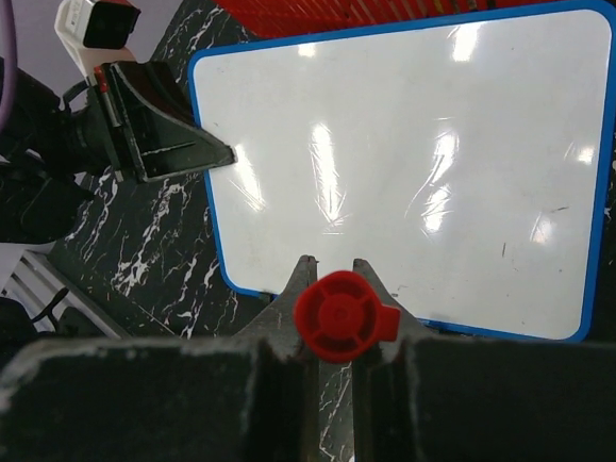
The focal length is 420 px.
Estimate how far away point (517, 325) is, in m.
0.275
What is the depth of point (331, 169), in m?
0.308
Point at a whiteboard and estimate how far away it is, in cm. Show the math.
Location: (436, 150)
Endpoints: (233, 147), (607, 171)
Apparent size = √((607 − 233)² + (171 − 147)²) = 375 px
Real size ≈ 26.2 cm
Distance = focal length × real size ÷ apparent size = 420 × 26.2 ÷ 375 = 29.3 cm
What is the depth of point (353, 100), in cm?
28.3
